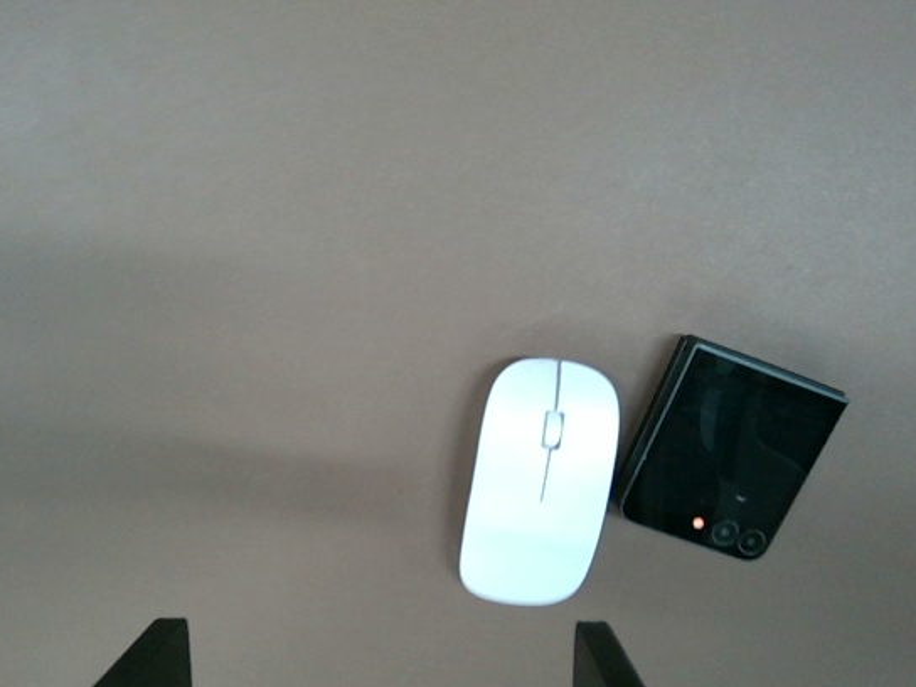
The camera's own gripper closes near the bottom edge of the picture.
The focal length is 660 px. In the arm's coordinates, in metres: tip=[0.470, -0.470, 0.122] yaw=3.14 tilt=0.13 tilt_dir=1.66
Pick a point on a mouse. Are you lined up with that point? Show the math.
Mouse: at (541, 479)
Going straight down, the gripper lands at: (396, 489)
Error right in the image ≈ 0.061 m
Error up in the image ≈ 0.011 m
Image right, in the arm's axes = (cos(yaw), sin(yaw)) = (cos(3.14), sin(3.14)) = (-1.000, 0.002)
Image up, in the arm's axes = (-sin(yaw), cos(yaw)) = (-0.002, -1.000)
Move = error right * image right + error up * image up = 0.061 * (-1.000, 0.002) + 0.011 * (-0.002, -1.000) = (-0.061, -0.011) m
Target = tip + move = (0.470, -0.470) + (-0.061, -0.011) = (0.409, -0.481) m
Distance to move = sqrt((-0.061)^2 + (-0.011)^2) = 0.062 m
Lined up (within 0.02 m)? 0.062 >= 0.02, so no
